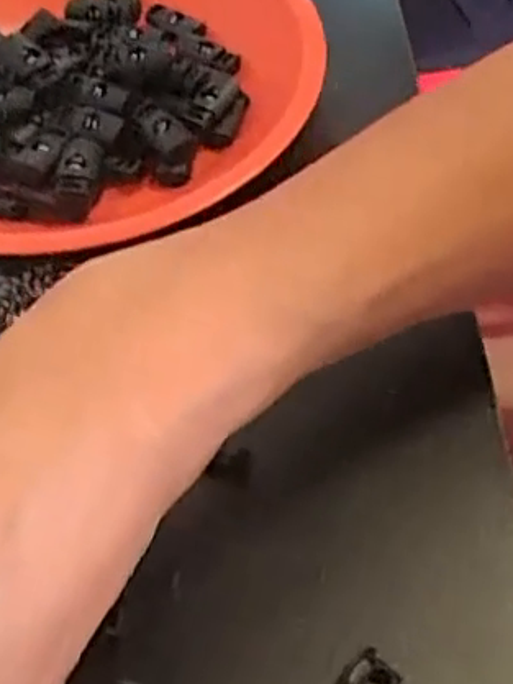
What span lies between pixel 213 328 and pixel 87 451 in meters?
0.04

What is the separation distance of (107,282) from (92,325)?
14mm

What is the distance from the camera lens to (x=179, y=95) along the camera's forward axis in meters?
0.37

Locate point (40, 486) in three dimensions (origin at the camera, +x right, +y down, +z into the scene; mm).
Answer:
(-43, 28, 190)

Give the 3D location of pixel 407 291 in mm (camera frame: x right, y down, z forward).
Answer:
(37, -12, 220)

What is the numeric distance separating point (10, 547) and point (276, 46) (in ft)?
0.83

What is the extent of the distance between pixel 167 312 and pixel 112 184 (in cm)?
15.9

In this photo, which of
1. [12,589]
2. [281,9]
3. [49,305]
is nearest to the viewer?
[12,589]

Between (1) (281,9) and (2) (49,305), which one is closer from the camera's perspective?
(2) (49,305)

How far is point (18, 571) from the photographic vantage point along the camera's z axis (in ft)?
0.62

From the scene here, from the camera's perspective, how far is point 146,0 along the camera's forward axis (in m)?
0.41

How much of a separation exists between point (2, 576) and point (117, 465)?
0.03 metres

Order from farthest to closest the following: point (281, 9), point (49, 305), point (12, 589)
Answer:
point (281, 9) > point (49, 305) > point (12, 589)

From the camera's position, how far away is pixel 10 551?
7.39 inches

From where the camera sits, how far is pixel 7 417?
7.68 inches

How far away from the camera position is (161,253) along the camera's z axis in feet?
0.73

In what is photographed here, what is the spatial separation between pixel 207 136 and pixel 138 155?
27mm

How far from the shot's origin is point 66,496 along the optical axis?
19.1 centimetres

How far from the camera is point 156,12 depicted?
0.41 metres

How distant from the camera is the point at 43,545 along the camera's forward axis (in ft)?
0.62

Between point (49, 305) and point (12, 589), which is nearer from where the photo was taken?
point (12, 589)

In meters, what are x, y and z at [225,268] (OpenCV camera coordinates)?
(-0.007, -0.017, 0.216)

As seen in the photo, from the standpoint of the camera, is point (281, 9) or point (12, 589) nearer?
point (12, 589)
